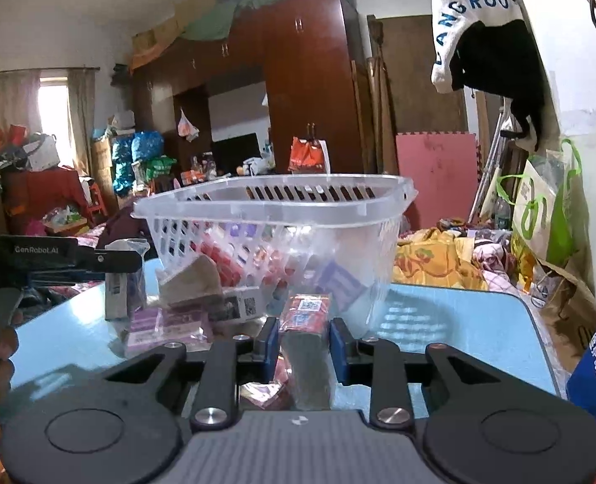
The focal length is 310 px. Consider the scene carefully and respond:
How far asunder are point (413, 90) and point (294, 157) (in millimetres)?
1230

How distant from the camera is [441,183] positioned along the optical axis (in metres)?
2.436

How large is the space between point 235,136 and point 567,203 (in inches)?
122.59

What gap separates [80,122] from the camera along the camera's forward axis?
113.05 inches

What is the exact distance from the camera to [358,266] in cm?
23.3

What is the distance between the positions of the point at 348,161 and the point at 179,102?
196.3cm

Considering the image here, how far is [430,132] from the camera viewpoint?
7.994 ft

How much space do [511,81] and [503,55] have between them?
11.0cm

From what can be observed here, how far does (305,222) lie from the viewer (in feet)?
0.669

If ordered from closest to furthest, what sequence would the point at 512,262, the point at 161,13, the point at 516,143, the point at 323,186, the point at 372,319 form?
the point at 372,319, the point at 323,186, the point at 512,262, the point at 516,143, the point at 161,13

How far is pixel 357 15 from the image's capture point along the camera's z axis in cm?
230.2

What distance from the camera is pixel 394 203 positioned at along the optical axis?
218 millimetres

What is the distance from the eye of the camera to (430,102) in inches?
92.90

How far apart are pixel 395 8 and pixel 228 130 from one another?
2165mm

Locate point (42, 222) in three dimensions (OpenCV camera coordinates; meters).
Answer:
(-2.373, -0.203, 2.166)

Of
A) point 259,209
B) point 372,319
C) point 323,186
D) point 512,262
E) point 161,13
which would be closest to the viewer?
point 259,209

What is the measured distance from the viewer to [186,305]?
204 millimetres

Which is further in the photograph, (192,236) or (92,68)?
(92,68)

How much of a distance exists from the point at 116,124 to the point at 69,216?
4.347 ft

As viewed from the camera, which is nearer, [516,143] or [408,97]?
[516,143]

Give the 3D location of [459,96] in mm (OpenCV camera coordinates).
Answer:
(1394, -1282, 2238)

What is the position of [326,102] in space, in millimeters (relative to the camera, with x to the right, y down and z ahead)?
(218, -1101, 2275)
